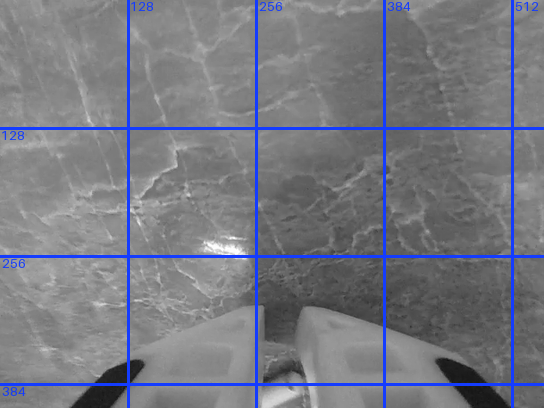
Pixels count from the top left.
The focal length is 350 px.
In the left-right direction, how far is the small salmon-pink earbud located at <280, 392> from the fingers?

left: 3 mm

